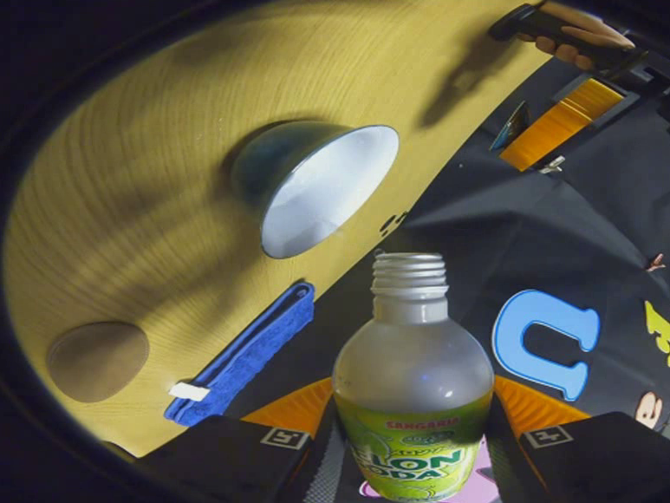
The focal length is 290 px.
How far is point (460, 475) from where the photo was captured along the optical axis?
0.08m

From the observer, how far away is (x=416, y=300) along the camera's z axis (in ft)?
0.30

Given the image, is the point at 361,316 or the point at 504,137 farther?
the point at 361,316

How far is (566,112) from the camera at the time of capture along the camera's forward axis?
101 mm

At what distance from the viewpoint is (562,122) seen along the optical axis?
4.35 inches

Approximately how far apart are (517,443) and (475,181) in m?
0.63

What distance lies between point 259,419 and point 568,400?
2.114 ft

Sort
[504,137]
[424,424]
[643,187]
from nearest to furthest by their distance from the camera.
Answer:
[424,424], [504,137], [643,187]

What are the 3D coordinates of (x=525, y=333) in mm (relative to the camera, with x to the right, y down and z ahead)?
(393, 198, 455)

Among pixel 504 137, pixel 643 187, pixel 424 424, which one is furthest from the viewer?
pixel 643 187

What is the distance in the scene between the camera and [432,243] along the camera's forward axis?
1.958 feet

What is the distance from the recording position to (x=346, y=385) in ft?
0.30

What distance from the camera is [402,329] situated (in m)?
0.09

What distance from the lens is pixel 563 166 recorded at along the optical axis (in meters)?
0.46

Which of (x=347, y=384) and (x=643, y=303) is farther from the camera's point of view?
(x=643, y=303)

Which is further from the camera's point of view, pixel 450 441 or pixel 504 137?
pixel 504 137

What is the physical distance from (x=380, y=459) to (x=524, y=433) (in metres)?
0.06

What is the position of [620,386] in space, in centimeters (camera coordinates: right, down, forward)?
(63.7, 36.3, 29.9)

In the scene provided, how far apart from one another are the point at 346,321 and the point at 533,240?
1.542 ft

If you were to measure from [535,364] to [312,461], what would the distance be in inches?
22.79

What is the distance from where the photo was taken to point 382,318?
0.10m

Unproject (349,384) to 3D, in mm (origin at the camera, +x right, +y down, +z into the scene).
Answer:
(3, 54, 90)

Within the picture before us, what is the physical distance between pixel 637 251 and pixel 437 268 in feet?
2.63
